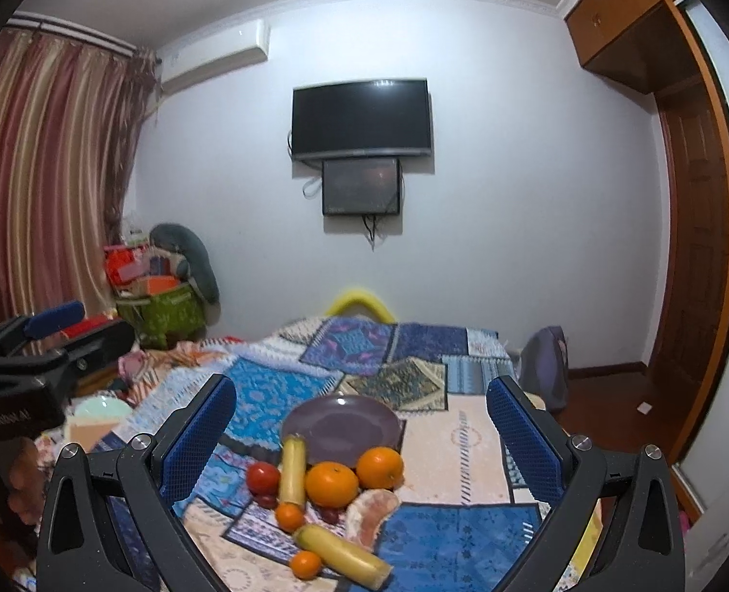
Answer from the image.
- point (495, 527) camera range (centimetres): 26
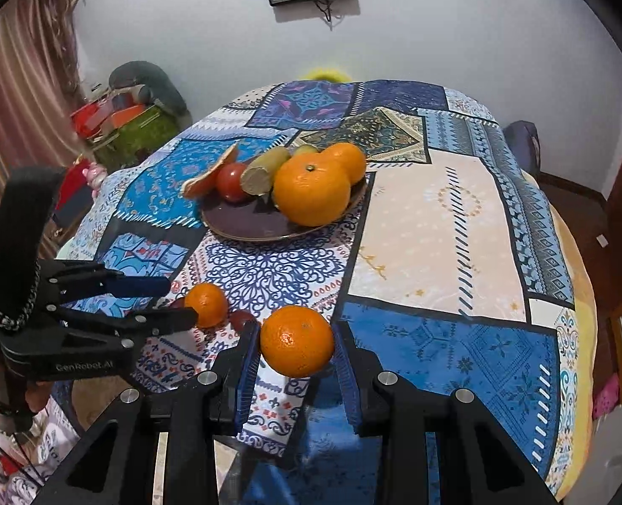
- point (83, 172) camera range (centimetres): 71
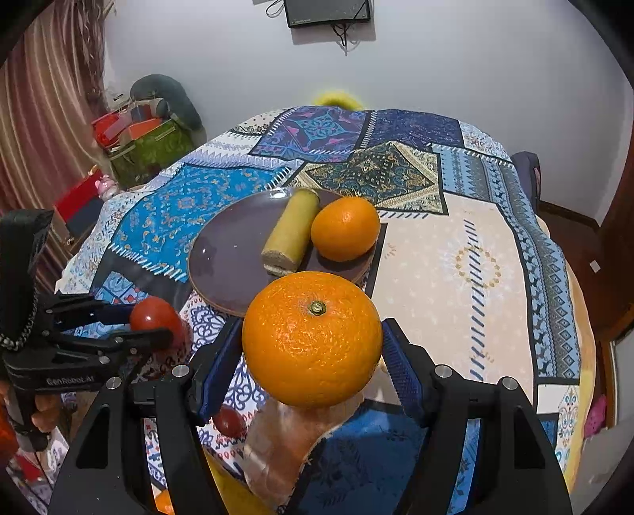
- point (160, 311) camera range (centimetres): 17
